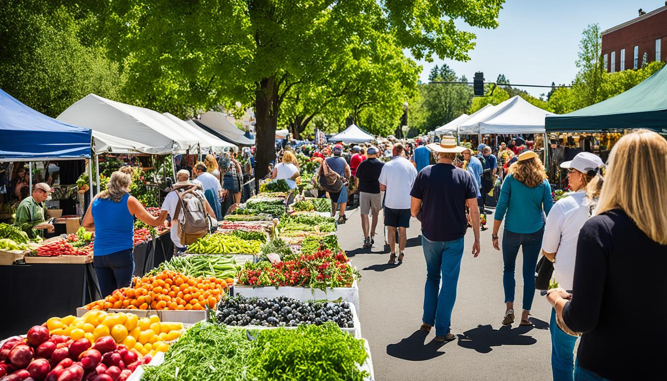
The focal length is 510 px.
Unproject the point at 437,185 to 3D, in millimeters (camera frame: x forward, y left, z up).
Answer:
(5898, -1217, 61)

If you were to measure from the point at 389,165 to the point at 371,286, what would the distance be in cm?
242

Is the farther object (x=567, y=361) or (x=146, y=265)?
(x=146, y=265)

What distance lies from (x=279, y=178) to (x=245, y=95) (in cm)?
782

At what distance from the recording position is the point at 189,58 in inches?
611

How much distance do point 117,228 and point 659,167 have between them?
560 centimetres

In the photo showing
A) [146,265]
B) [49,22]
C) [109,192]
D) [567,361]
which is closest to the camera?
[567,361]

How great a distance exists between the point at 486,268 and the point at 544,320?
8.88 feet

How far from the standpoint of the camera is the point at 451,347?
5.70 meters

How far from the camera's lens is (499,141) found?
130ft

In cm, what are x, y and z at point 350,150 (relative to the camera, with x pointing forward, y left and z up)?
(2245, -76, 177)

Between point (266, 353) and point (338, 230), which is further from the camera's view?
point (338, 230)

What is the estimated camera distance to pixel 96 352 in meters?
3.22

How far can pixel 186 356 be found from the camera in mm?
3451

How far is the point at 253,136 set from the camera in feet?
128

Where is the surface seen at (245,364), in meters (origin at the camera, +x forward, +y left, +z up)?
(3.40, 0.59, -1.17)

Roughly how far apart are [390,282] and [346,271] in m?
2.82

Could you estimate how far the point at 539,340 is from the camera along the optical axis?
19.1ft

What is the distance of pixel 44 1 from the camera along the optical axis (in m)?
27.6

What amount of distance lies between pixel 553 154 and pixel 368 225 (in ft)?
36.4

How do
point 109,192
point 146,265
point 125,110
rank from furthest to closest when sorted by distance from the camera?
point 125,110 → point 146,265 → point 109,192

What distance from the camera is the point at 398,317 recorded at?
22.0ft

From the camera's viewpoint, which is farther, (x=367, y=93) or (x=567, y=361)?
(x=367, y=93)
